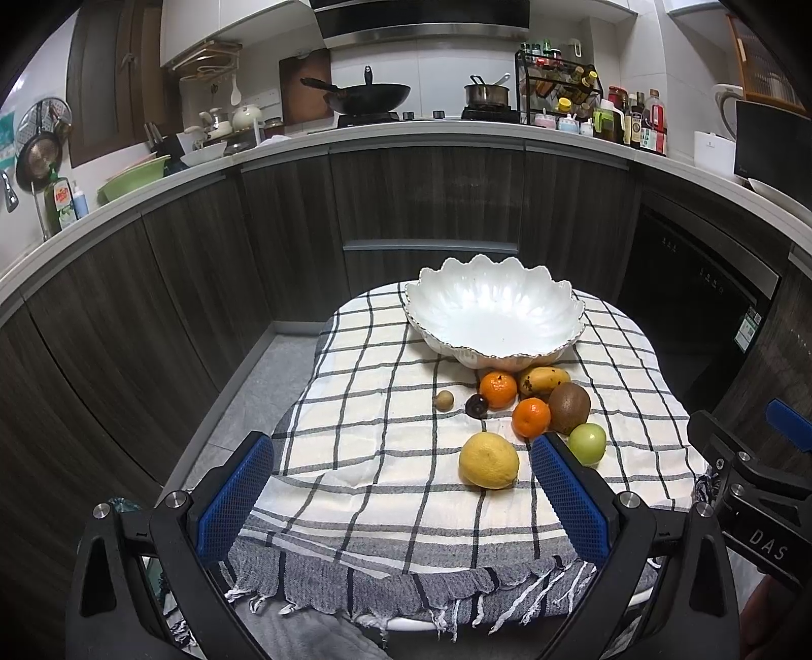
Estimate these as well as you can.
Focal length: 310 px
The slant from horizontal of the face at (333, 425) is 0°.
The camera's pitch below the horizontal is 35°.
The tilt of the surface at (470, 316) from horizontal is 2°.
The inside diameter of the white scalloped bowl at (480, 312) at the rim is 10.7 inches.
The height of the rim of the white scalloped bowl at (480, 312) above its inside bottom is 2.4 inches.
